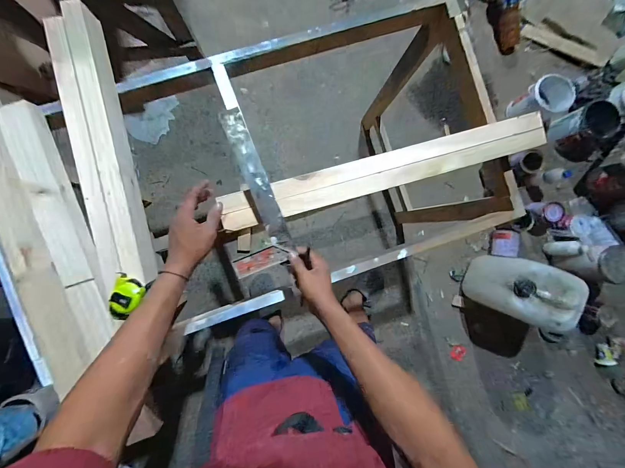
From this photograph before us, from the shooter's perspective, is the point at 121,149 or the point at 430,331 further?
the point at 430,331

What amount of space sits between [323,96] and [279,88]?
243mm

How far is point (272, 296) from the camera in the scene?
0.614 m

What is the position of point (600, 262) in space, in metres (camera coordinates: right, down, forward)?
(1.339, 0.133, 1.249)

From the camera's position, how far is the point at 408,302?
4.655 ft

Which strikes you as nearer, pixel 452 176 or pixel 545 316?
pixel 545 316

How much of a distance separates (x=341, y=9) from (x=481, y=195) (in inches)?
49.00

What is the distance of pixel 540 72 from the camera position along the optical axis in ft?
4.965

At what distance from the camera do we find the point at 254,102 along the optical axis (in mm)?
1354

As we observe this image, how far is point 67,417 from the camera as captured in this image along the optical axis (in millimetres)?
280

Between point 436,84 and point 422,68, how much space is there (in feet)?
0.387

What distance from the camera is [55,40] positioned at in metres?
0.519

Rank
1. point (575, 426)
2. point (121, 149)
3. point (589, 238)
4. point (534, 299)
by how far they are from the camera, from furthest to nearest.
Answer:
1. point (575, 426)
2. point (589, 238)
3. point (534, 299)
4. point (121, 149)

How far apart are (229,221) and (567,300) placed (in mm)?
1319

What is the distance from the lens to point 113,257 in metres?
0.530

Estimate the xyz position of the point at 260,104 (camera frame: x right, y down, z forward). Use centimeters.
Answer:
(-26.4, -66.0, 137.0)

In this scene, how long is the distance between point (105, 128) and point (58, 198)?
172mm

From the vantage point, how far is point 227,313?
2.036 feet

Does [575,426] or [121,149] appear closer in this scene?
[121,149]

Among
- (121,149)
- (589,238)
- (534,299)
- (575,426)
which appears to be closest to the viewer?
(121,149)

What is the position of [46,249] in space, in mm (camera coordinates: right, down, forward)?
(-539, 32, 544)

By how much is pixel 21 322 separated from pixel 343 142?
132.1 centimetres

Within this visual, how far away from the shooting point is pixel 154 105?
127.3cm
